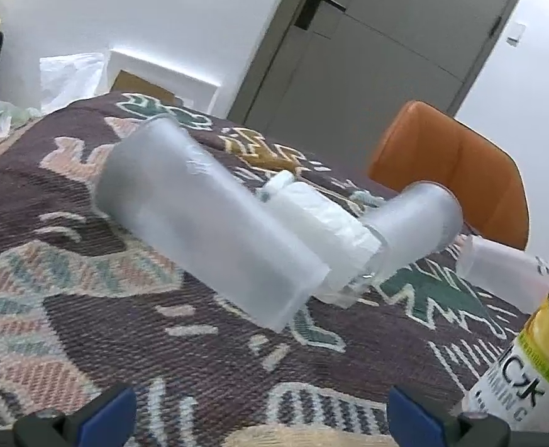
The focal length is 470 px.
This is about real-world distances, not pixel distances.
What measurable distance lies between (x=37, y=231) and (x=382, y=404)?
9.84 inches

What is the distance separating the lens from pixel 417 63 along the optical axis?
1.83m

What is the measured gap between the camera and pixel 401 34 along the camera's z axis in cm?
176.9

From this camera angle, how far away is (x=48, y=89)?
1.51 m

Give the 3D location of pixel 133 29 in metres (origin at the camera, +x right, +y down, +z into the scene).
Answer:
(-0.541, -0.771, 1.662)

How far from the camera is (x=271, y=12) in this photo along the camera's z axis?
1693mm

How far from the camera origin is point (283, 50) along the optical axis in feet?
5.81

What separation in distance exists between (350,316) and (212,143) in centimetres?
28.2

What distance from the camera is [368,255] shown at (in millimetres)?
333

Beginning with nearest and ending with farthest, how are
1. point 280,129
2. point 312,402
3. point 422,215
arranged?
point 312,402 → point 422,215 → point 280,129

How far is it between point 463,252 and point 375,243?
0.26 meters

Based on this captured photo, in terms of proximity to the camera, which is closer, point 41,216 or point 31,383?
point 31,383

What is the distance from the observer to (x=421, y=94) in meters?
1.90

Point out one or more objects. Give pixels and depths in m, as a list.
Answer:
- long frosted cup (205, 236): 0.292 m
- dark patterned woven cloth (29, 337): 0.203 m

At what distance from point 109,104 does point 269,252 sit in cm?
35.7

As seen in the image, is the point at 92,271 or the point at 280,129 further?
the point at 280,129

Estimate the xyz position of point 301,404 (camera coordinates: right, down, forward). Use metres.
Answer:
(0.016, 0.101, 0.250)

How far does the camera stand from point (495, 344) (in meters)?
0.43
